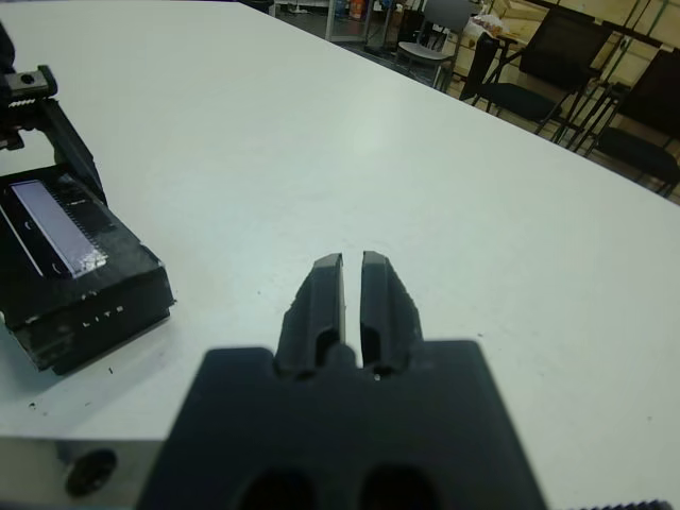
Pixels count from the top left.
**Estimate the distance between the camera and the spot at (137, 389). (Unit: inches)**
About 5.1 inches.

**Estimate the distance between the camera and the spot at (645, 27). (Unit: inches)**
About 81.4 inches.

**Estimate the distance between the camera and the spot at (581, 191). (Unit: inches)**
About 14.2 inches.

**Estimate the distance between the camera and the spot at (644, 412). (Unit: inches)**
About 6.7 inches.

**Estimate the distance between the camera and the spot at (660, 489). (Unit: inches)**
About 5.6 inches.

**Estimate the distance between the camera and the spot at (491, 36). (Unit: inches)**
About 90.9 inches.

**So how far away from us is the spot at (262, 38) in this picture? (Unit: inches)**
That's 21.8 inches.

**What's the as-the-crow-flies distance from the spot at (581, 191) to the spot at (644, 412)? (Unit: inches)**
Best guess: 10.8 inches.

